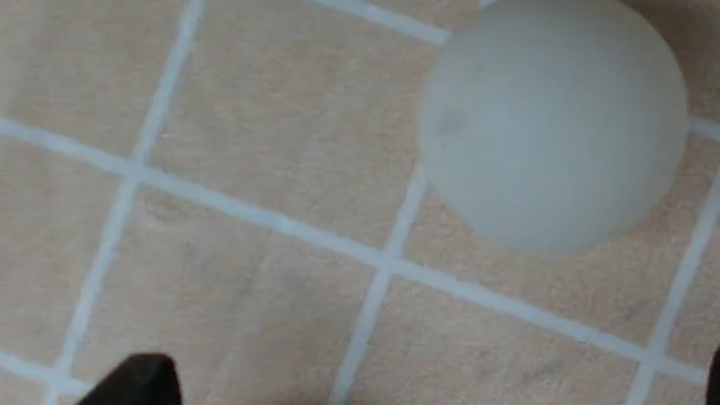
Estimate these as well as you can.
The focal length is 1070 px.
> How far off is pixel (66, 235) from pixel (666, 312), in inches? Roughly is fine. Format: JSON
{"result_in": 4}
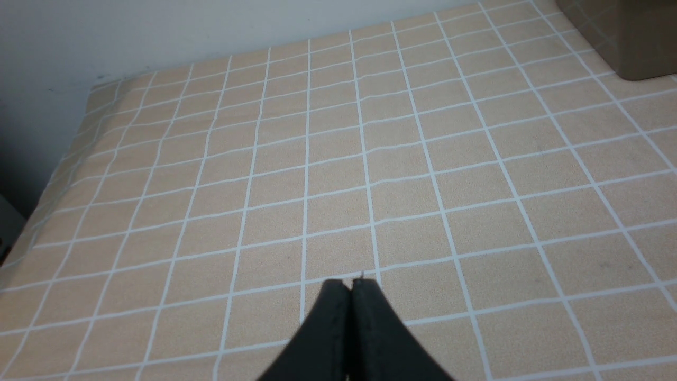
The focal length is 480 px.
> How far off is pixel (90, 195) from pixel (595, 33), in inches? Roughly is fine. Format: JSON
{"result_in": 17}
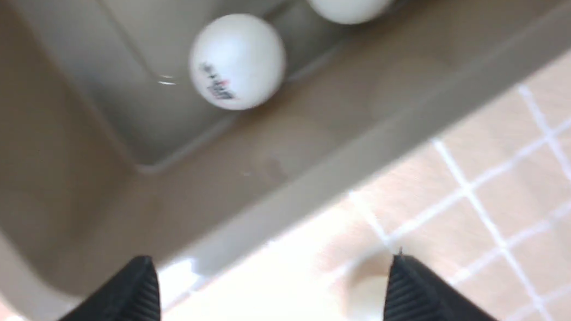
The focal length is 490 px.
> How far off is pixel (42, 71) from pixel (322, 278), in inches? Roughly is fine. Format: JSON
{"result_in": 6}
